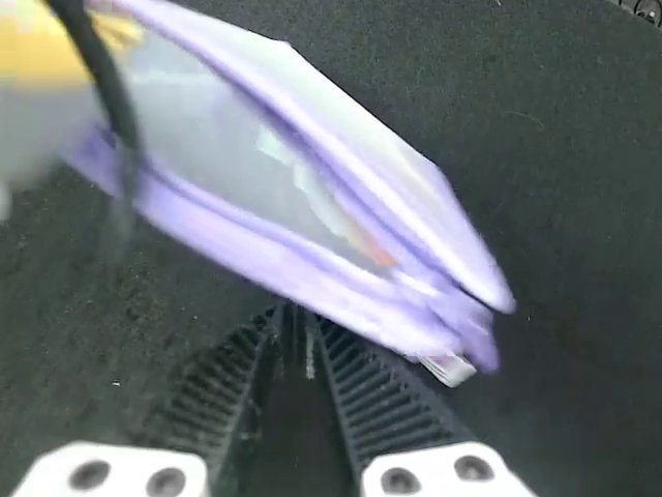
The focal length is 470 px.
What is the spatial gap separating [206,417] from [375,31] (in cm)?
26.4

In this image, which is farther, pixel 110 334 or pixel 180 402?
pixel 110 334

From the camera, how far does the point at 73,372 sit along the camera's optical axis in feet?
0.896

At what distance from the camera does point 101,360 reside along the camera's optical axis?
0.274m

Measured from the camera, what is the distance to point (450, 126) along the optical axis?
28.6 cm

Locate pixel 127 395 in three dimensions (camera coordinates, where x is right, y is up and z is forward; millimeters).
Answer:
(-114, -88, 273)

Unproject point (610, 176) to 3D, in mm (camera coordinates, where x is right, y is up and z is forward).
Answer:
(172, 40, 284)

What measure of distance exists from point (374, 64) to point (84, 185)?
190 millimetres

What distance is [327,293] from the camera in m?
0.113

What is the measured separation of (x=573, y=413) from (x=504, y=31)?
232 millimetres

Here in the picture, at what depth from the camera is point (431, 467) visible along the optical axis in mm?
74

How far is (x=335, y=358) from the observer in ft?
0.359

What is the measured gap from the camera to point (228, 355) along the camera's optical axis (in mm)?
107

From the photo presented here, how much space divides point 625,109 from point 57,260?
353 millimetres

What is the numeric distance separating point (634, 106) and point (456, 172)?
0.384 feet

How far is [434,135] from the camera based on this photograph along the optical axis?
0.286 meters

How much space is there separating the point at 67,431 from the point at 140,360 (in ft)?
0.186

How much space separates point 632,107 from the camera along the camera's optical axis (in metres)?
0.287

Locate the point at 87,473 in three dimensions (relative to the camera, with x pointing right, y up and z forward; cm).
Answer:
(-3.7, -3.6, 7.4)

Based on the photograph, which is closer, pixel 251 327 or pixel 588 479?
pixel 251 327

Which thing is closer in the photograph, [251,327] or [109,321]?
[251,327]
